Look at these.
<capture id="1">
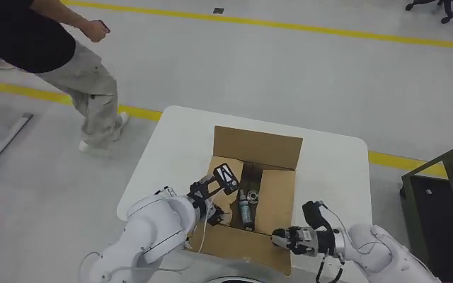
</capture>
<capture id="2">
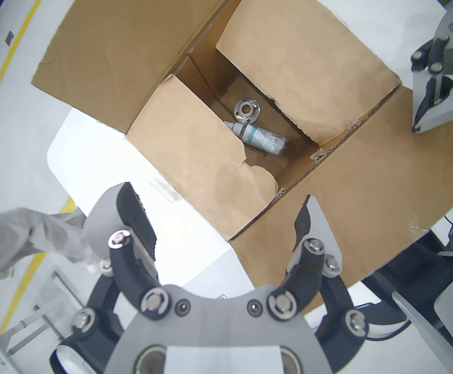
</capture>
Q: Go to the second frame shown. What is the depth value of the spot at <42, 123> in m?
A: About 1.25 m
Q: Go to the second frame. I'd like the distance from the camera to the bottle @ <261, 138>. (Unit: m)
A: About 0.34 m
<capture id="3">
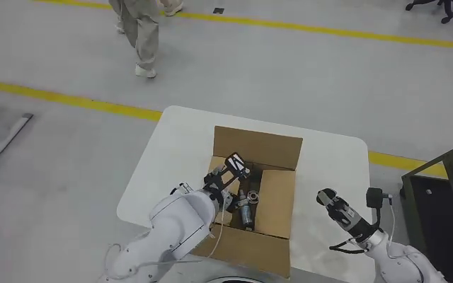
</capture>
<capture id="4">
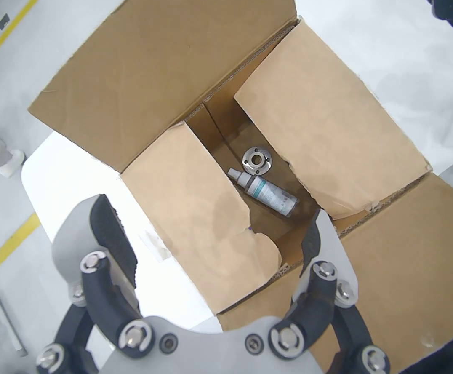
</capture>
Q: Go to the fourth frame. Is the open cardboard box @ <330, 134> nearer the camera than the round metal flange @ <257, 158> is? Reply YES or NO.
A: YES
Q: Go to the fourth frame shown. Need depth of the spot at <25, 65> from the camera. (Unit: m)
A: About 1.30 m
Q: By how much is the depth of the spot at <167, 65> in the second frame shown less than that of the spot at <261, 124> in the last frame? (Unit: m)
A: 0.06 m
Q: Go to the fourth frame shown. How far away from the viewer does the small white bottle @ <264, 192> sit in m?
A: About 0.37 m
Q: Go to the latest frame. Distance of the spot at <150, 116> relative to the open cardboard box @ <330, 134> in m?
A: About 0.22 m
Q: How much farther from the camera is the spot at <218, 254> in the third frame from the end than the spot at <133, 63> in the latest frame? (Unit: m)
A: 0.22 m
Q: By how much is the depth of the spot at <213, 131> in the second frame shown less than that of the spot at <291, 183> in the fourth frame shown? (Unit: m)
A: 0.16 m
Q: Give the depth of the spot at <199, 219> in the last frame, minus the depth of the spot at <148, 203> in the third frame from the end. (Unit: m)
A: -0.20 m
